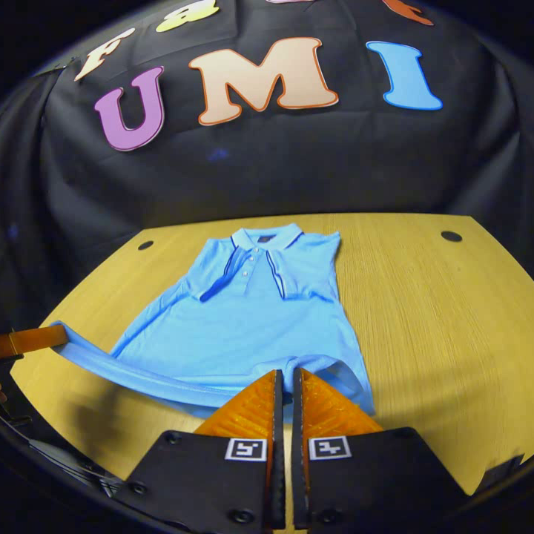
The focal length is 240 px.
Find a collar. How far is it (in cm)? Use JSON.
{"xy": [286, 234], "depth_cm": 53.7}
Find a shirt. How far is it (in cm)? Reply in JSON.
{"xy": [247, 320], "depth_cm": 32.7}
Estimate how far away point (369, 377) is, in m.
0.227
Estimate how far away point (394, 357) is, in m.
0.243
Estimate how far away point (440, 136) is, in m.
0.442
